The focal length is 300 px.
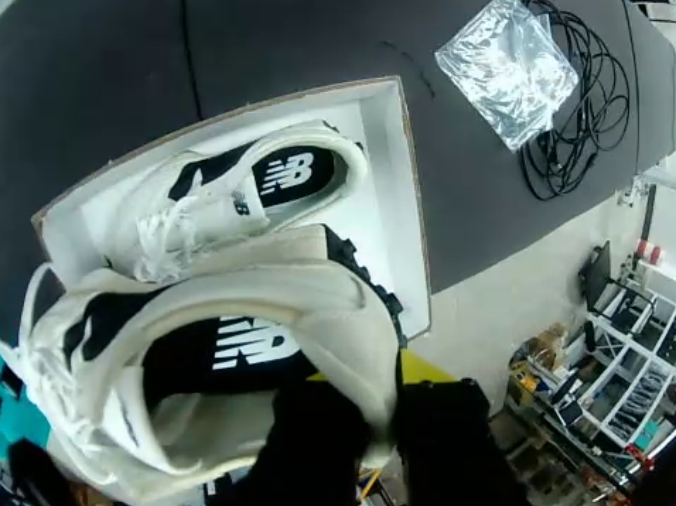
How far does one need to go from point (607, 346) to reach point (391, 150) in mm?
4045

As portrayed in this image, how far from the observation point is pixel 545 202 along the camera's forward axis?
48.6 cm

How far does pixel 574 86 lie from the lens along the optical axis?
31.6 centimetres

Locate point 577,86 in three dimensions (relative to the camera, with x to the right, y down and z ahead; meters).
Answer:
(0.409, -0.297, 0.334)

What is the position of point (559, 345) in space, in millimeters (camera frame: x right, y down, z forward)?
(1982, 876, 2074)

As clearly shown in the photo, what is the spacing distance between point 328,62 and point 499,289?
1909mm

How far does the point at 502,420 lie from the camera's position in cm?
269.2

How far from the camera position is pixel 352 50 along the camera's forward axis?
0.29 m

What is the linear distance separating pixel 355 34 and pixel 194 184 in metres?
0.25

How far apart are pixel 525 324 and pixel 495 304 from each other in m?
0.57

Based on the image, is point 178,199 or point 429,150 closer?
point 178,199

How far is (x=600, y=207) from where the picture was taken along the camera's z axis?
1.93 m

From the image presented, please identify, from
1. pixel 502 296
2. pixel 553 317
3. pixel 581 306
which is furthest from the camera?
pixel 581 306

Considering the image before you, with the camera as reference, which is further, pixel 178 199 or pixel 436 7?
pixel 436 7

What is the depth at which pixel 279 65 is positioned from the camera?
280mm

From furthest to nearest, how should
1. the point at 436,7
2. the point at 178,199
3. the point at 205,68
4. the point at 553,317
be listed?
the point at 553,317 → the point at 436,7 → the point at 205,68 → the point at 178,199

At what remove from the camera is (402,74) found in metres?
0.32

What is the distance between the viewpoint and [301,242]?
0.481ft

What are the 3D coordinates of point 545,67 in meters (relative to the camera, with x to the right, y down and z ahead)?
(0.307, -0.289, 0.307)

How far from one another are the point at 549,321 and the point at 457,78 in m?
2.75

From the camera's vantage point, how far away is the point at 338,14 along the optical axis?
0.884 ft

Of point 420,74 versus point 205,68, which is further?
point 420,74

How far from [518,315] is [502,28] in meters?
2.21
